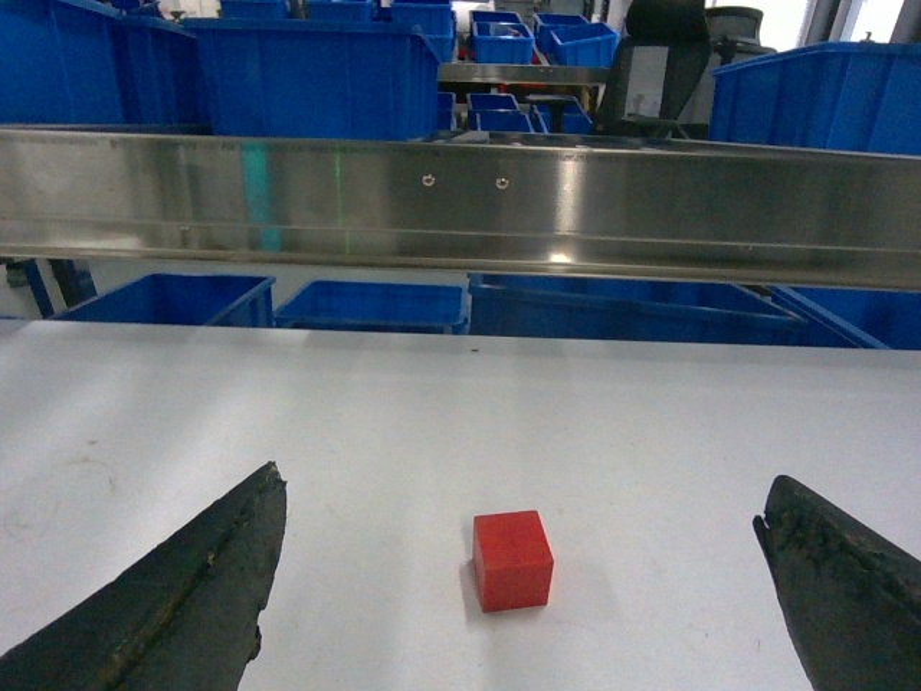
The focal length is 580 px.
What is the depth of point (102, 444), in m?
0.40
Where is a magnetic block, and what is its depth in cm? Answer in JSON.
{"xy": [514, 559], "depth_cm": 28.5}
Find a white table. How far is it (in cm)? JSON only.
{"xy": [691, 418], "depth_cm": 45.6}
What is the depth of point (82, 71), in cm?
78.4
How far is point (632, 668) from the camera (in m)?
0.28
